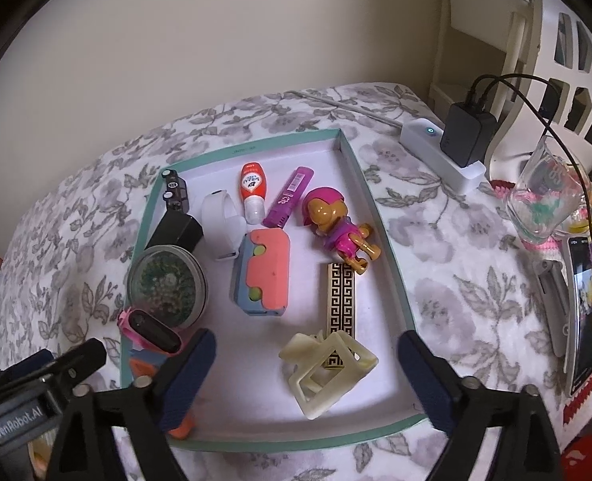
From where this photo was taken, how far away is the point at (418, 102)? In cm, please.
Somewhere near 35 cm.
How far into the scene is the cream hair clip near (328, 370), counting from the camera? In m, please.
It's 0.15 m away.
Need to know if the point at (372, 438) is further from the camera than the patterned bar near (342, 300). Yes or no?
no
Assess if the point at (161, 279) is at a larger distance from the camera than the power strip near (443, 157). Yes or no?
no
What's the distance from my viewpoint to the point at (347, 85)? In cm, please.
I'd say 40 cm.
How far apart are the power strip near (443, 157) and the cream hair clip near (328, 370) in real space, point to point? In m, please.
It comes to 0.25 m.
